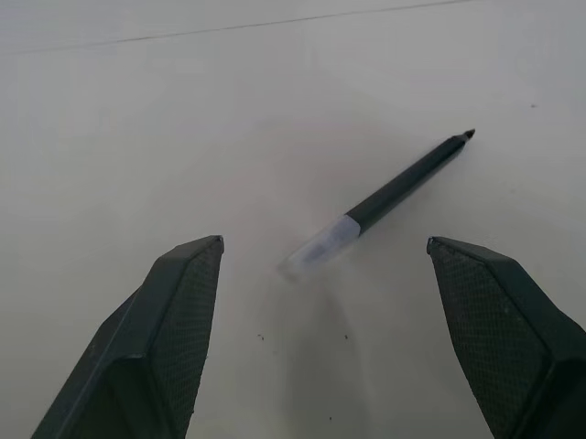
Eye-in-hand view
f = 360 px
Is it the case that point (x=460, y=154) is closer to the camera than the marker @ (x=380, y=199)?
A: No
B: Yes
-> A
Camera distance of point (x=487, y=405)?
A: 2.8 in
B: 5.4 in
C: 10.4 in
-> A
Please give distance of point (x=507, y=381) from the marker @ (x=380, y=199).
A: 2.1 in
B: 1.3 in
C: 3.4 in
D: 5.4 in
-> C
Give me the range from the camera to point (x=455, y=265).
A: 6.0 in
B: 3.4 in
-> B
